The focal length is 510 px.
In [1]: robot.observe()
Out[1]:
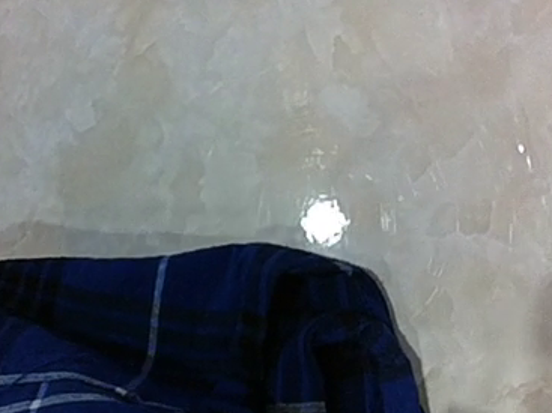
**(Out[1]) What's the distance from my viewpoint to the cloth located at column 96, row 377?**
16.6cm

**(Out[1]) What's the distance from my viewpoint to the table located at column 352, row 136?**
18.8cm

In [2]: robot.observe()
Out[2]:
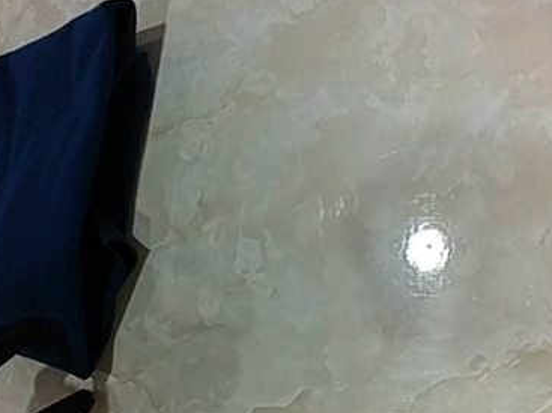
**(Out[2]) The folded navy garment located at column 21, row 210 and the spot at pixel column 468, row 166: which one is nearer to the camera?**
the spot at pixel column 468, row 166

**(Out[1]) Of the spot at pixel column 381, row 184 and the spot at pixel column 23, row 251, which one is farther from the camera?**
the spot at pixel column 23, row 251

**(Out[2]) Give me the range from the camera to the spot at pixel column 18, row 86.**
32.3cm

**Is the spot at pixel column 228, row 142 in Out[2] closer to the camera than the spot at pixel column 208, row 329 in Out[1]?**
no

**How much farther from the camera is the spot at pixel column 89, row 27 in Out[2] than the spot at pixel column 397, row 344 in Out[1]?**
10.0cm

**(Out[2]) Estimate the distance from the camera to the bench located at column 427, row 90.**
20.6cm

